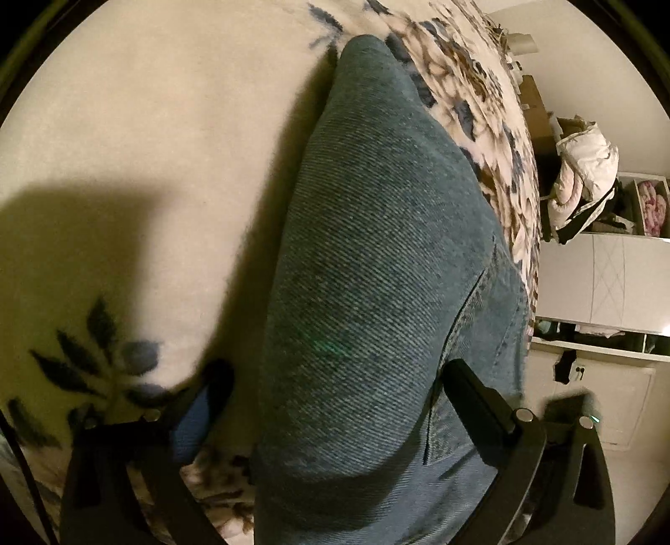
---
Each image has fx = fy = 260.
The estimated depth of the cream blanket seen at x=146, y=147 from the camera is 5.7 cm.
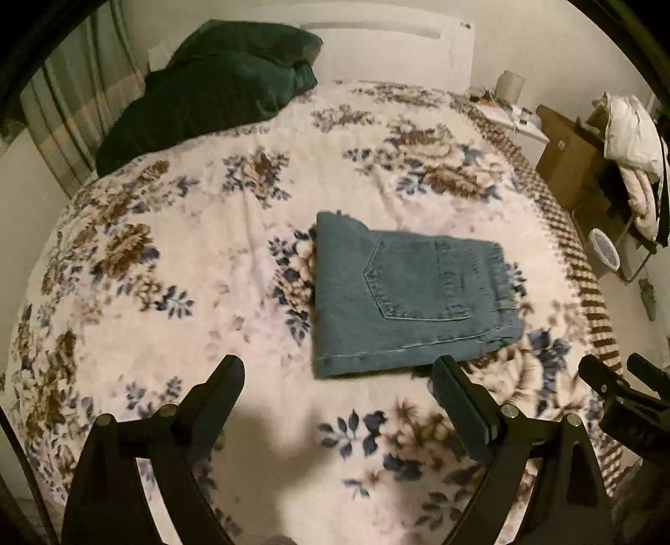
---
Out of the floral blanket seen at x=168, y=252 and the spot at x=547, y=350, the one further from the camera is the floral blanket seen at x=168, y=252.
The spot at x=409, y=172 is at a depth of 52.6 cm.
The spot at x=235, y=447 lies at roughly 26.1 cm from the camera.
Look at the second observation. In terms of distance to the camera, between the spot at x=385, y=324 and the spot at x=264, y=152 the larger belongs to the spot at x=264, y=152.
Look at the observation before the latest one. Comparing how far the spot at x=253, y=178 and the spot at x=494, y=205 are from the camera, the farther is the spot at x=494, y=205.
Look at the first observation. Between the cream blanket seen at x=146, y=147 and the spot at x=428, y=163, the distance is 9.7 cm.
